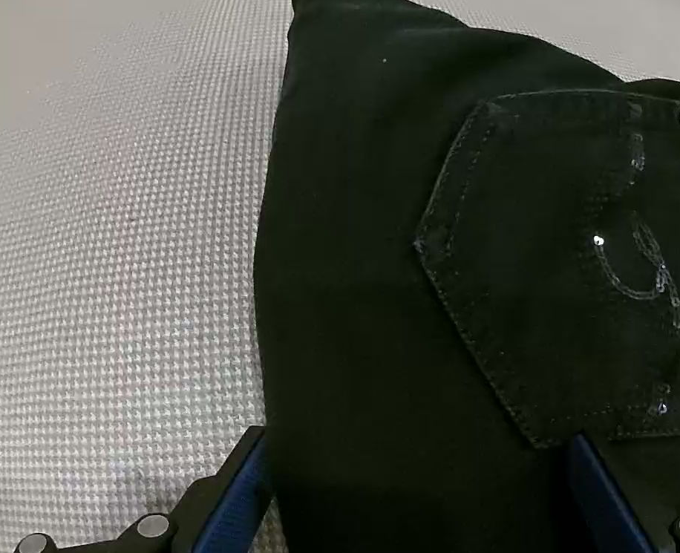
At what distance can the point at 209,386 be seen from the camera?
0.449 feet

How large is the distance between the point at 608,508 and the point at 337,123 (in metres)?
0.120

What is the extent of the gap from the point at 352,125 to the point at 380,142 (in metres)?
0.010

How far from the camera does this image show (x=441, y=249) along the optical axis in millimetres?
117

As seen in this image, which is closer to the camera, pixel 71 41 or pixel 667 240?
pixel 667 240

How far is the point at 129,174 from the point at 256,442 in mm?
121

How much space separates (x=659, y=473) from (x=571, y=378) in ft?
0.138

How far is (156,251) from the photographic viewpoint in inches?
6.07

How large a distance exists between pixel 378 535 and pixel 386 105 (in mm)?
116

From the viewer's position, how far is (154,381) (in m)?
0.136

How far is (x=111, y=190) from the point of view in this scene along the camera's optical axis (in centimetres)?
16.3

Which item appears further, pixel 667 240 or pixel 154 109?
pixel 154 109

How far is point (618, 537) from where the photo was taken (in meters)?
0.065

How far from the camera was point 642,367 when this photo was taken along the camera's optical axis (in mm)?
108

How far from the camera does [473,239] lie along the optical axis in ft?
0.387

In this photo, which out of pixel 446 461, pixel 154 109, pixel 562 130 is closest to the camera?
pixel 446 461

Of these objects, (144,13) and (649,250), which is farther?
(144,13)

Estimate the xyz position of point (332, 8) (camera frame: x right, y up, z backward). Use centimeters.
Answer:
(-0.6, 9.6, -14.4)

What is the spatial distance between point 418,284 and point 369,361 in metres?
0.023

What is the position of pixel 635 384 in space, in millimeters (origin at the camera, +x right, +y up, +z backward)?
(82, -30, -106)

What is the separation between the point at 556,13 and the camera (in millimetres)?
240

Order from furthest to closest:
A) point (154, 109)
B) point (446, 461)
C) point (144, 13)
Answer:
point (144, 13)
point (154, 109)
point (446, 461)

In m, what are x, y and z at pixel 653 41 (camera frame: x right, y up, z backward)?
(0.223, 0.185, -0.249)
